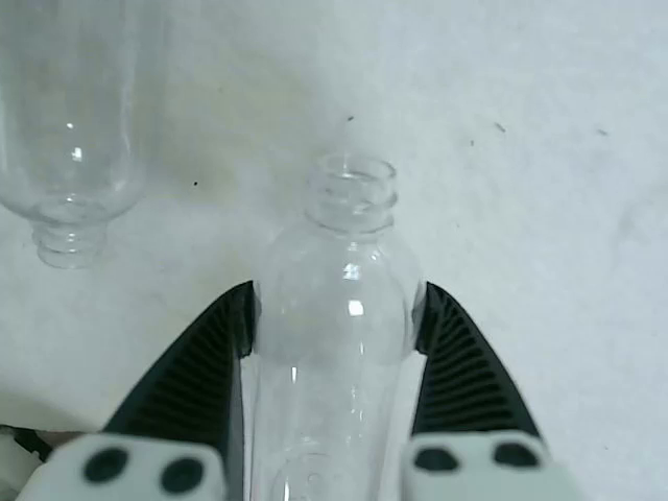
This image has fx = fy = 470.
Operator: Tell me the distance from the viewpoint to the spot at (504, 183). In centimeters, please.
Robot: 14.4 centimeters
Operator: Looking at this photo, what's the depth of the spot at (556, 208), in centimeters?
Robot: 14.6 centimeters
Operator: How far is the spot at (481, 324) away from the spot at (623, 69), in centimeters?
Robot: 8.9 centimeters
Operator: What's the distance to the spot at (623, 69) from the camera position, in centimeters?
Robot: 12.6 centimeters
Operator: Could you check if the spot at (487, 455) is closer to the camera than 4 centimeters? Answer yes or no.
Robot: no
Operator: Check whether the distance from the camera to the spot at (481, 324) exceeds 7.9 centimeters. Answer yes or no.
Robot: yes
